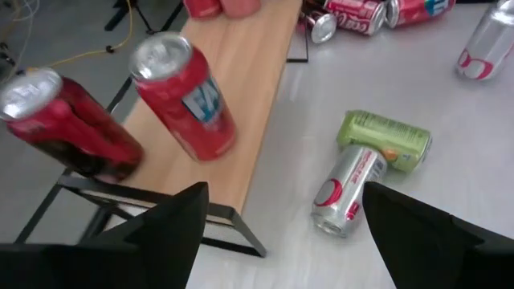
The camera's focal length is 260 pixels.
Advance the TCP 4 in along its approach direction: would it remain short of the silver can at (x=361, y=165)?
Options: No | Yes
Yes
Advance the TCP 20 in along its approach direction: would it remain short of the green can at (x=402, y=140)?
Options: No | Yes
No
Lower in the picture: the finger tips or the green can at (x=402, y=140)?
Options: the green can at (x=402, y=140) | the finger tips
the finger tips
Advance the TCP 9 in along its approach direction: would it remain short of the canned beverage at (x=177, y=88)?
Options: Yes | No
No
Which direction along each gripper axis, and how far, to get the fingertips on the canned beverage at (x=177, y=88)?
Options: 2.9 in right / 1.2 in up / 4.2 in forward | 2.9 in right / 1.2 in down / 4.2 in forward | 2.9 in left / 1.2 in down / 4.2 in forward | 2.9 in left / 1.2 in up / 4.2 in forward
2.9 in left / 1.2 in up / 4.2 in forward
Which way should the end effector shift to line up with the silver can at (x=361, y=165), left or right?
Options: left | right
right
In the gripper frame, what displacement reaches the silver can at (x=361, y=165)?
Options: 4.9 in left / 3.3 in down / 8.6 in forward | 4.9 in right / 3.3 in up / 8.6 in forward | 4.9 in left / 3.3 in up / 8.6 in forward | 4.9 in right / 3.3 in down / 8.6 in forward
4.9 in right / 3.3 in down / 8.6 in forward
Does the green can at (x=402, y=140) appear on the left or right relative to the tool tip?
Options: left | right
right
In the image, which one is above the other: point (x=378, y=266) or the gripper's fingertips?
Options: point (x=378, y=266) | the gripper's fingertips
the gripper's fingertips
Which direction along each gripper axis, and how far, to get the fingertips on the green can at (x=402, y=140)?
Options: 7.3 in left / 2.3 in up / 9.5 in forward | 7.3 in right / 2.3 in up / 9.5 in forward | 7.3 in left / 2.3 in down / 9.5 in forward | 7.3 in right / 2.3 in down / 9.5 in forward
7.3 in right / 2.3 in down / 9.5 in forward
